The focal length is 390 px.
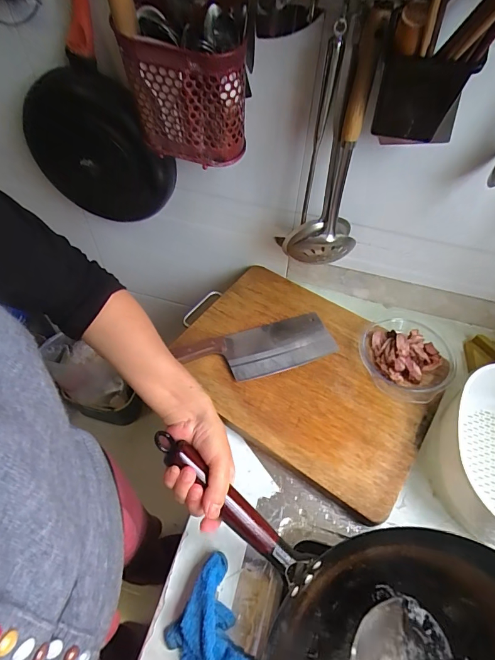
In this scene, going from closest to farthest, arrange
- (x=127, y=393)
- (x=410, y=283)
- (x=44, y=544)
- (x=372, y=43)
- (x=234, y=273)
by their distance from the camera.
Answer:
(x=44, y=544)
(x=372, y=43)
(x=410, y=283)
(x=234, y=273)
(x=127, y=393)

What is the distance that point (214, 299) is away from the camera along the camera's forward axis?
725mm

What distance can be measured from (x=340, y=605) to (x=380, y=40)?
0.652m

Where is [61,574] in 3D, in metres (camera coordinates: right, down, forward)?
(-0.131, 0.172, 0.273)

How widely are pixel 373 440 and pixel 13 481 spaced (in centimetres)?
47.2

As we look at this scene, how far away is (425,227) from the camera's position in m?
0.606

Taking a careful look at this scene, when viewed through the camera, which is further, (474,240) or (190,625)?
(474,240)

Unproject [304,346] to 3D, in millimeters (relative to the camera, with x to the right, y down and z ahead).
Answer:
(100, 28, 671)

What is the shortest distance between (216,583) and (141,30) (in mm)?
643

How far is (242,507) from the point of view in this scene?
0.423 meters

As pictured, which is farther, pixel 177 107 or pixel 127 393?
pixel 127 393

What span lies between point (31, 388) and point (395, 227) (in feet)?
1.831

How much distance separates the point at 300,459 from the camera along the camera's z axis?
54.7cm

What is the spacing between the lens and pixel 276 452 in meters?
0.553

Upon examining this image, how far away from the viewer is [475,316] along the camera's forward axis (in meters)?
0.710

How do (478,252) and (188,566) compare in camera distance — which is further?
(478,252)

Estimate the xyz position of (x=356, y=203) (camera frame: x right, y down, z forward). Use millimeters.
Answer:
(168, -195, 596)

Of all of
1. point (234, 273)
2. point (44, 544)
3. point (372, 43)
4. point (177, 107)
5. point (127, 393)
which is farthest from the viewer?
point (127, 393)

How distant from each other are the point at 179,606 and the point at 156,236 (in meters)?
0.619

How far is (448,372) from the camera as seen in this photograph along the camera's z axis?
62.3 cm

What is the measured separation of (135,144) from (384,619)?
2.445 ft

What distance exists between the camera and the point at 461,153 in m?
0.512

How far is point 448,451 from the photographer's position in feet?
1.857
